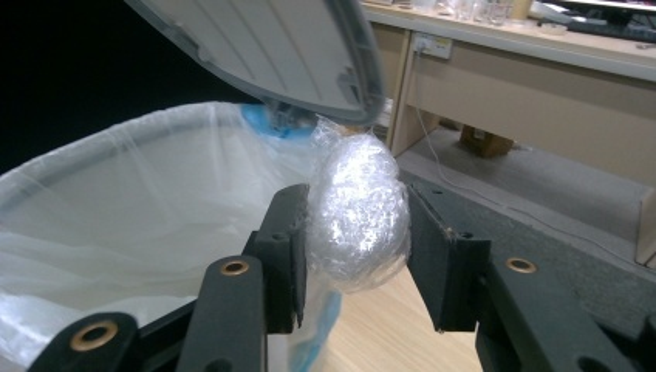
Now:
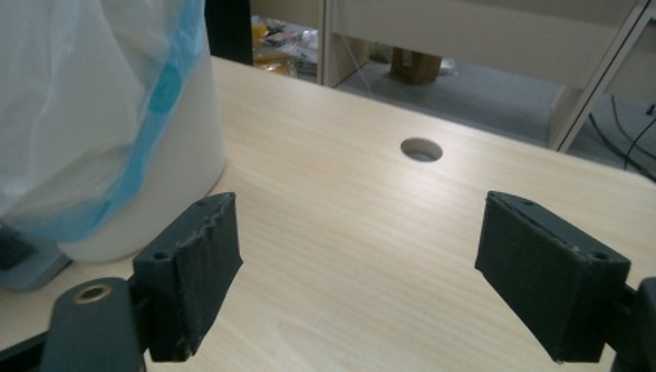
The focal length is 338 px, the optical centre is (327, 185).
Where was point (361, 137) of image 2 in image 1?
hidden
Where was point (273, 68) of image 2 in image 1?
[342, 129]
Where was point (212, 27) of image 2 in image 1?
hidden
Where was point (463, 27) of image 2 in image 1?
[547, 117]
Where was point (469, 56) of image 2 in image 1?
[551, 146]
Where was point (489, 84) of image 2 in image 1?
[567, 164]
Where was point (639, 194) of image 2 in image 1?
out of view
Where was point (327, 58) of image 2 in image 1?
[398, 124]
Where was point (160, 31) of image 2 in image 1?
[315, 324]
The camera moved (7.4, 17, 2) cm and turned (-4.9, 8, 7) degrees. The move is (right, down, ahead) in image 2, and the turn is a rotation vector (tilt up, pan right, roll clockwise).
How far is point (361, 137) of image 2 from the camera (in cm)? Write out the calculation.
Match in image 1: hidden, so can't triangulate
Depth by eye ≈ 41.3 cm
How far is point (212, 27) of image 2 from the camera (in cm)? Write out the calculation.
Match in image 1: hidden, so can't triangulate
Depth by eye ≈ 146.3 cm
